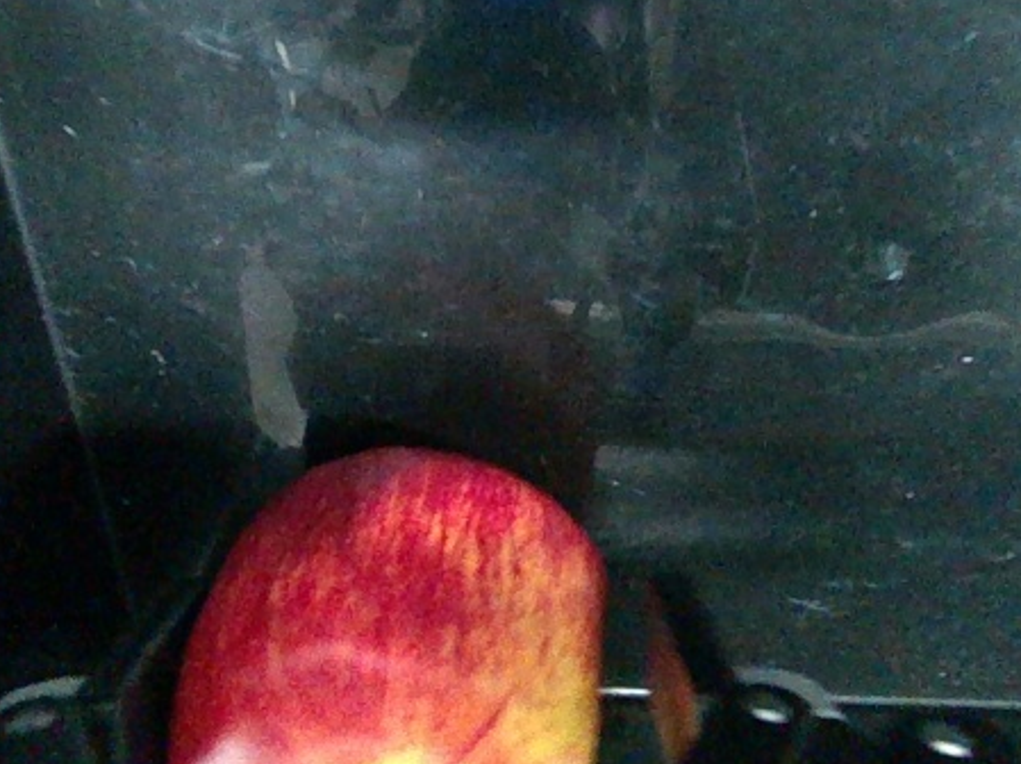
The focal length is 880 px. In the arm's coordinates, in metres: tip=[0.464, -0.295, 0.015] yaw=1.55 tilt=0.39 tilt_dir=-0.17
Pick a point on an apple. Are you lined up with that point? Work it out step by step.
Apple: pixel (396, 640)
Where the gripper would land: (442, 531)
Offset right in the image ≈ 0.000 m
Offset up in the image ≈ 0.029 m (measured in the arm's xy plane; from this camera angle, the point appears below the landing spot)
Image right, in the arm's axes = (cos(yaw), sin(yaw)) = (cos(1.55), sin(1.55)) = (0.021, 1.000)
Image up, in the arm's axes = (-sin(yaw), cos(yaw)) = (-1.000, 0.021)
Move = offset right × image right + offset up × image up = 0.000 × (0.021, 1.000) + 0.029 × (-1.000, 0.021) = (-0.029, 0.001) m
New position = tip + move = (0.464, -0.295) + (-0.029, 0.001) = (0.435, -0.294) m
Length of the move = √((-0.029)² + 0.001²) = 0.029 m
Lined up (within 0.02 m)? 0.029 ≥ 0.02, so no
